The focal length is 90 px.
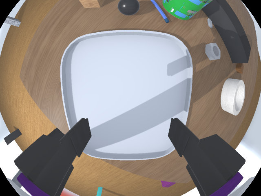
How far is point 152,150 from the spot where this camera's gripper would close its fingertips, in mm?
154

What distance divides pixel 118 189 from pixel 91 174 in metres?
0.788

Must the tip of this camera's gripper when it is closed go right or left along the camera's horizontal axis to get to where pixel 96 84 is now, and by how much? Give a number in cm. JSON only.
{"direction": "left", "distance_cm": 5.9}

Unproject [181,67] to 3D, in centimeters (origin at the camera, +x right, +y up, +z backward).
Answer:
(9.7, 5.7, -15.0)

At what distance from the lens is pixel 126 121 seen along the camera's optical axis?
0.563 feet

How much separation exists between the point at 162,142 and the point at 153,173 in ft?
0.503

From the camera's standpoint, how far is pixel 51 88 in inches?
6.18

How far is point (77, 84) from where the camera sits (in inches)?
6.06

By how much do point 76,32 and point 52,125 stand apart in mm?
1345

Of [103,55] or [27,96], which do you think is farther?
[27,96]

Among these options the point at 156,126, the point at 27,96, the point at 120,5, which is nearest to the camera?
the point at 120,5

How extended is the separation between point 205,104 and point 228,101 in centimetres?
7.8

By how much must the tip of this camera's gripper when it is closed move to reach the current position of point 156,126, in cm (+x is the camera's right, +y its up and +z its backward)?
(5.3, -2.7, -9.2)

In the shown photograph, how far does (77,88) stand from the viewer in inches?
6.14

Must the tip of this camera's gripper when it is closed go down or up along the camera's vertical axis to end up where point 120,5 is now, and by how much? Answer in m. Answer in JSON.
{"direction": "up", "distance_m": 0.184}

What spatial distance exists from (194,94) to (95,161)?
1.429 meters

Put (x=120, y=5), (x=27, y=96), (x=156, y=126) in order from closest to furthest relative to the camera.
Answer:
(x=120, y=5)
(x=156, y=126)
(x=27, y=96)

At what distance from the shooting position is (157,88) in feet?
0.520

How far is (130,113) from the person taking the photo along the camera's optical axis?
168mm

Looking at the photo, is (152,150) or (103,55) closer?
(103,55)

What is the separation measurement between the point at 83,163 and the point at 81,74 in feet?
5.069

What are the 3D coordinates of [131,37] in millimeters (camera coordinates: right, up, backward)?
(3, 106, -137)

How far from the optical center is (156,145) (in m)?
0.187

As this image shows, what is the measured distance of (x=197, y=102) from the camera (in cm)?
17.0

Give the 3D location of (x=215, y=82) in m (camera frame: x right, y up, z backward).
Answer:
(0.215, 0.039, -0.160)

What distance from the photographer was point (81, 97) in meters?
0.160
